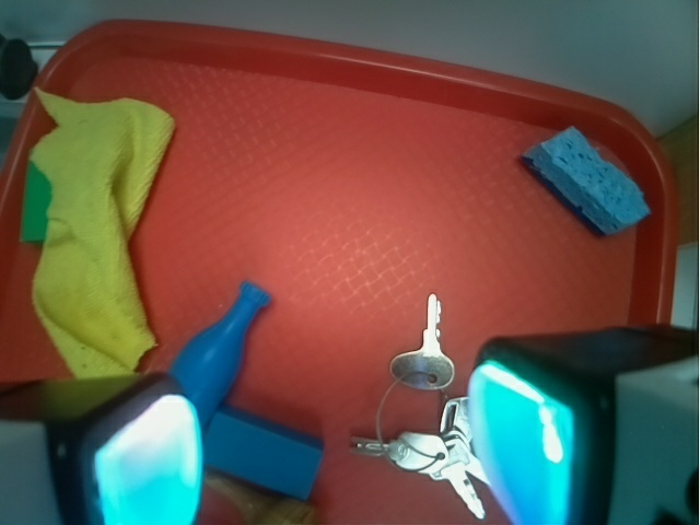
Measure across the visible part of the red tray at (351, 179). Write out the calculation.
Real span ≈ 22.2 cm
Edges: (319, 434), (374, 52)
Span in pixels = √((374 - 319)² + (434 - 52)²) = 386 px
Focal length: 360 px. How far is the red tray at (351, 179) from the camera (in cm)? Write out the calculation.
Depth = focal length × real span / span in pixels = 360 × 22.2 / 386 = 20.7 cm
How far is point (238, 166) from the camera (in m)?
0.214
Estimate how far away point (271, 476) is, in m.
0.179
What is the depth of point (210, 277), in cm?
20.6
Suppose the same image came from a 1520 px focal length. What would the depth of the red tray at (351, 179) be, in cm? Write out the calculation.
Depth = focal length × real span / span in pixels = 1520 × 22.2 / 386 = 87.4 cm
